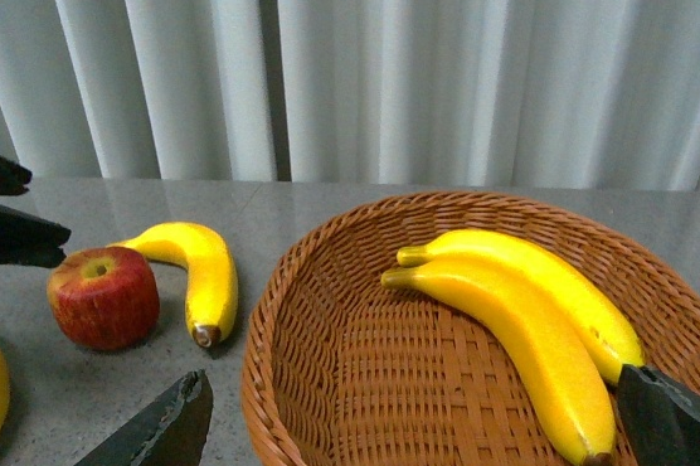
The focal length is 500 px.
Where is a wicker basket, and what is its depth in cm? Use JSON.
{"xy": [395, 432], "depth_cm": 27.7}
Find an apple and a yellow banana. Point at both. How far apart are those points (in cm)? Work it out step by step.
Apple: pixel (101, 290), depth ≈ 33.0 cm
Yellow banana: pixel (607, 334), depth ≈ 30.0 cm
Gap in the image plane ≈ 32.1 cm
Depth gap = 33.0 - 30.0 = 3.0 cm
Distance = √(gap in the image plane² + depth gap²) = √(32.1² + 3.0²) = 32.2 cm
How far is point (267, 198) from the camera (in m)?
0.60
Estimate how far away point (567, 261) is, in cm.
38.7
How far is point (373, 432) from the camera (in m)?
0.28
